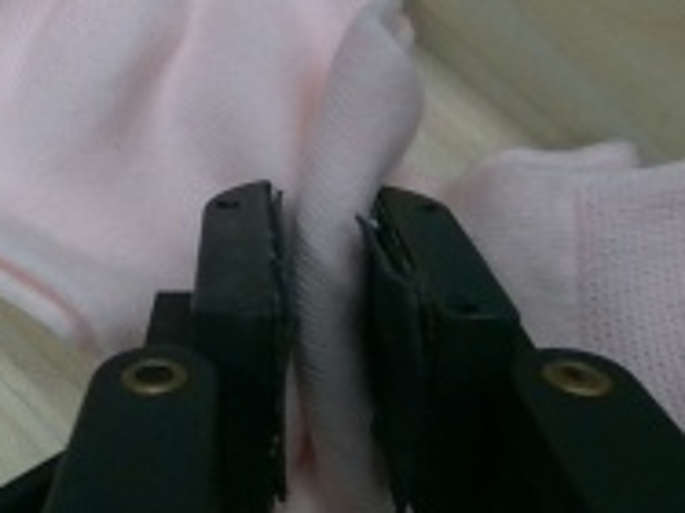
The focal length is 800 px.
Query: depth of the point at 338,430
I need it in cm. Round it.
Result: 9 centimeters
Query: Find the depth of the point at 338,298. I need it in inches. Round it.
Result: 4 inches
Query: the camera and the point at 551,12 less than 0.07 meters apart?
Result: no
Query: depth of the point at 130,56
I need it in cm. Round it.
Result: 11 centimeters
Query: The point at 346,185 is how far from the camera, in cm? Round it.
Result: 10 centimeters
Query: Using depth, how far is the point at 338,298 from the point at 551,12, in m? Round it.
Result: 0.07 meters
